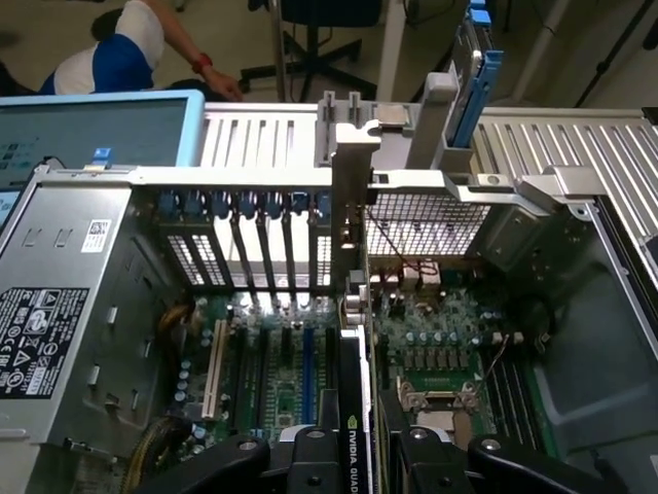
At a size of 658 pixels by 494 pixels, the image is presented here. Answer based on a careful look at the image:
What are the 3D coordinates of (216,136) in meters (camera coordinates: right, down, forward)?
(-0.157, -0.162, 0.566)

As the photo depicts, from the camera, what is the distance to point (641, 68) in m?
1.320

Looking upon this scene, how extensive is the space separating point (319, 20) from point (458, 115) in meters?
1.323

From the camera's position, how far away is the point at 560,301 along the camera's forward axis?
33.4 cm

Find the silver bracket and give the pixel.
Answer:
(349, 206)

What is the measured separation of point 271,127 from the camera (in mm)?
582

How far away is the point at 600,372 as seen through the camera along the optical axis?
284mm

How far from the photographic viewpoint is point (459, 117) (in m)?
0.472

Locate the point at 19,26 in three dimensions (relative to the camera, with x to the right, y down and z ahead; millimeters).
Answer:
(-1686, -1229, 2187)

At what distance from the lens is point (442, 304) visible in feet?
1.332

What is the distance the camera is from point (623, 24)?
1.396 metres

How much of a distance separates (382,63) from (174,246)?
4.209ft

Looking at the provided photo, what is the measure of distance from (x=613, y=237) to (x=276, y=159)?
397 millimetres

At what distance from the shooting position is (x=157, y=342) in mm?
330

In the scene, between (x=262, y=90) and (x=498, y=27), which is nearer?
(x=262, y=90)

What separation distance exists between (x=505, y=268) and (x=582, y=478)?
0.302m

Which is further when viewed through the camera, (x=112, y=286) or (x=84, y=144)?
(x=84, y=144)

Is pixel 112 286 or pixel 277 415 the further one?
pixel 277 415
